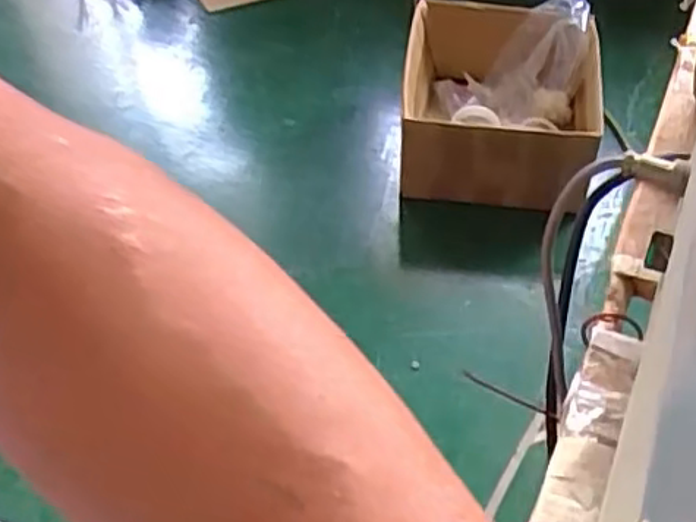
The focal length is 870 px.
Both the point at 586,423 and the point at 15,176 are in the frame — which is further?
the point at 586,423

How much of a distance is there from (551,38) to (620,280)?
115.0cm

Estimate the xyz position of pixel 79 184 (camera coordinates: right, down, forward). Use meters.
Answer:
(-0.063, -0.019, 0.222)

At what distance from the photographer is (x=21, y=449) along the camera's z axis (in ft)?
0.77

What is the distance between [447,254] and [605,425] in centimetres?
113.6

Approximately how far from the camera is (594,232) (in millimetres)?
1355

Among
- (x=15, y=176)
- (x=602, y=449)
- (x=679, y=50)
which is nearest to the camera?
(x=15, y=176)

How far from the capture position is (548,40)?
149.6 centimetres

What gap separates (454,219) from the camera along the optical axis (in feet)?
4.96

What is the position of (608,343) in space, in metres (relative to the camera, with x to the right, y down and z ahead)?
(0.131, 0.042, 0.425)

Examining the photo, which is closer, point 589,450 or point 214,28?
point 589,450

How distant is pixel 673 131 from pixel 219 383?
1.315 ft

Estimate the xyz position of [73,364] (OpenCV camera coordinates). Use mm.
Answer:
(-63, 24, 222)

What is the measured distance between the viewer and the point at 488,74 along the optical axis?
159.9 cm

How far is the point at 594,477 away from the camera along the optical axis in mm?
379

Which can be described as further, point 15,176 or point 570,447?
point 570,447

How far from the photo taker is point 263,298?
225 mm

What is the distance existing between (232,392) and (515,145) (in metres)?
1.22

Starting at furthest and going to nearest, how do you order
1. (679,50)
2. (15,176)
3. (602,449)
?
(679,50) > (602,449) > (15,176)

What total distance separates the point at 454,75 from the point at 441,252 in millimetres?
344

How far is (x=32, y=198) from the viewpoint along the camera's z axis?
0.22m

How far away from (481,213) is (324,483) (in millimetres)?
1325

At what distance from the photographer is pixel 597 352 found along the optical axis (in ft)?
1.38
